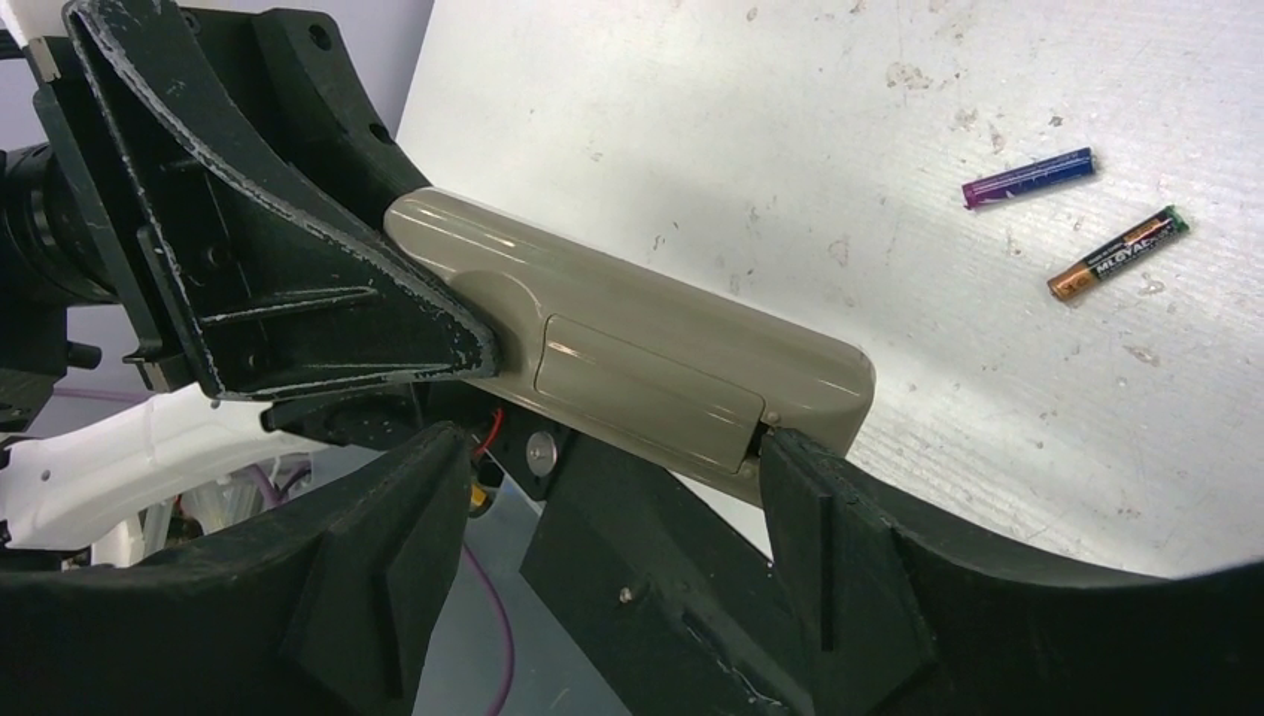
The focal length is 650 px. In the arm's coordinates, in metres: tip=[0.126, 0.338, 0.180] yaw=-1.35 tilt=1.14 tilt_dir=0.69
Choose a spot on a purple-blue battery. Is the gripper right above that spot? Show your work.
Purple-blue battery: at (988, 190)
Spot straight below the gripper: (648, 434)
Offset right in the image ~ 0.038 m
Offset up in the image ~ 0.091 m
Image right, in the arm's axes = (cos(yaw), sin(yaw)) = (cos(-1.35), sin(-1.35)) = (0.219, -0.976)
Image up, in the arm's axes = (-sin(yaw), cos(yaw)) = (0.976, 0.219)
Move = offset right * image right + offset up * image up = 0.038 * (0.219, -0.976) + 0.091 * (0.976, 0.219) = (0.097, -0.017) m
Target = tip + move = (0.126, 0.338) + (0.097, -0.017) = (0.223, 0.321) m
Length of the move = sqrt(0.097**2 + (-0.017)**2) = 0.098 m
Lined up (within 0.02 m)? 0.098 >= 0.02, so no
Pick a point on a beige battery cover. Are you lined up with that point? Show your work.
Beige battery cover: at (647, 361)
Spot straight below the gripper: (648, 434)
Offset right in the image ~ 0.005 m
Offset up in the image ~ 0.017 m
Image right, in the arm's axes = (cos(yaw), sin(yaw)) = (cos(-1.35), sin(-1.35)) = (0.219, -0.976)
Image up, in the arm's axes = (-sin(yaw), cos(yaw)) = (0.976, 0.219)
Move = offset right * image right + offset up * image up = 0.005 * (0.219, -0.976) + 0.017 * (0.976, 0.219) = (0.018, -0.001) m
Target = tip + move = (0.126, 0.338) + (0.018, -0.001) = (0.144, 0.337) m
Length of the move = sqrt(0.018**2 + (-0.001)**2) = 0.018 m
Lined up (within 0.02 m)? 0.018 < 0.02, so yes
